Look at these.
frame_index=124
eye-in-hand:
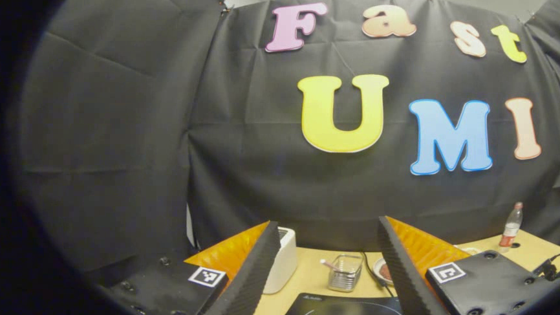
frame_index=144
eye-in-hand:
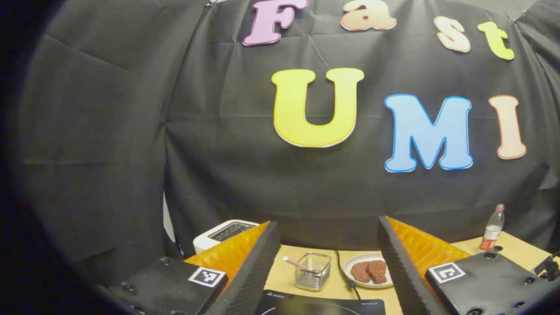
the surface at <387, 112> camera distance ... 0.663m
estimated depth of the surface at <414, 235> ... 0.103m
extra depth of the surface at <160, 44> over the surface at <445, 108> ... 0.139m
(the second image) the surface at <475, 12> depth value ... 0.461m
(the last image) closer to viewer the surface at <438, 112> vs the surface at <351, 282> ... the surface at <351, 282>
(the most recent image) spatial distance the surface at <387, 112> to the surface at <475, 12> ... 1.023m
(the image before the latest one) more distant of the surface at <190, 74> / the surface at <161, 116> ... the surface at <190, 74>
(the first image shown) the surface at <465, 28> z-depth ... 0.516m
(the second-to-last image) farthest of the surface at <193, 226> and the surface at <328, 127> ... the surface at <193, 226>
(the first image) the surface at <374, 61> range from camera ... 0.710m
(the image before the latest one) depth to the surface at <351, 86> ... 0.740m
